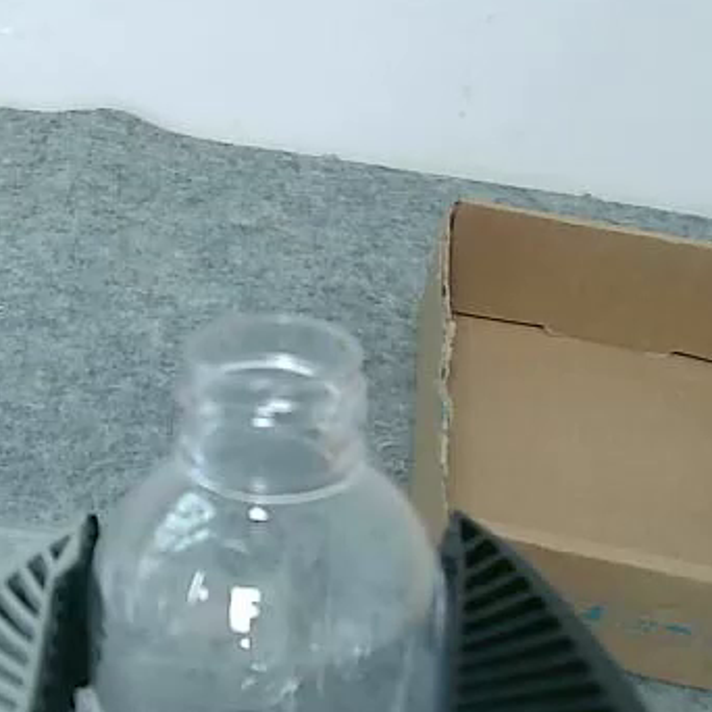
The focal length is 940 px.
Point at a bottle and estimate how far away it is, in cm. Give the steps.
Pixel: (269, 594)
Endpoints: (94, 600), (442, 600)
Span in the image = 442 - 94 = 348 px
Actual span ~ 4.2 cm
Distance = focal length * actual span / span in the image = 940 * 4.2 / 348 = 11.3 cm
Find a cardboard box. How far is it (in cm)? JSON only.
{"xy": [663, 411], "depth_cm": 39.5}
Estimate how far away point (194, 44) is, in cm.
49.7
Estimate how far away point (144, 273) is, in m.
0.413
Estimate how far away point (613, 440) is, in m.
0.380
